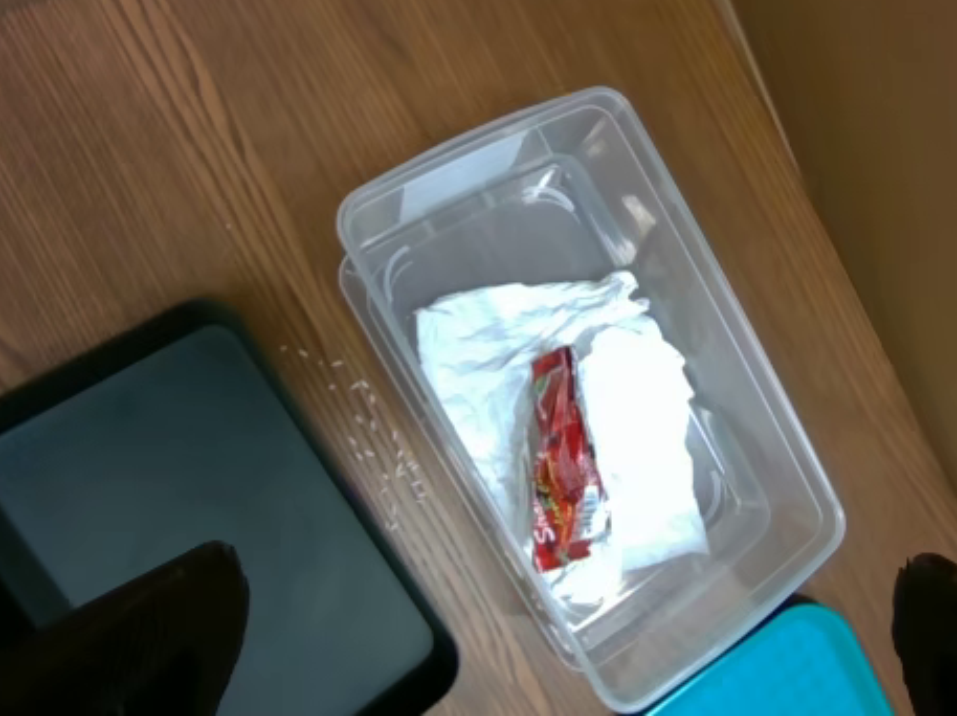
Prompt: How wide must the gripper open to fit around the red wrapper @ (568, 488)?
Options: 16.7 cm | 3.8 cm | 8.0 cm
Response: 3.8 cm

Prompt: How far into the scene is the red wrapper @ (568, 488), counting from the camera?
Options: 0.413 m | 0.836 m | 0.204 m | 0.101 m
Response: 0.413 m

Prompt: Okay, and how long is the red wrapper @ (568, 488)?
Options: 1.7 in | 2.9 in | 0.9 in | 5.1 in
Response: 5.1 in

